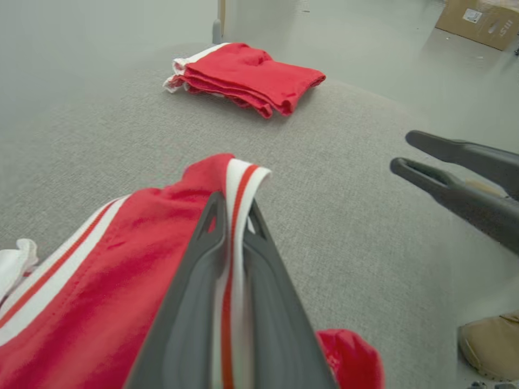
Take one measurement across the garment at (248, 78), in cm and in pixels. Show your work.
Physical size ~ 15.8 cm
Endpoints: (175, 59), (303, 93)
Size in pixels = sqrt((303 - 175)**2 + (93 - 59)**2) = 132 px
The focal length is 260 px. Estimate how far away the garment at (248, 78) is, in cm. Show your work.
Depth = focal length * physical size / size in pixels = 260 * 15.8 / 132 = 31.1 cm
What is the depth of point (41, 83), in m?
0.56
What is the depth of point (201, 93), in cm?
35.4
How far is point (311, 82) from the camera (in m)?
0.32
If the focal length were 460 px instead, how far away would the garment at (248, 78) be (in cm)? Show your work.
Depth = focal length * physical size / size in pixels = 460 * 15.8 / 132 = 55.1 cm
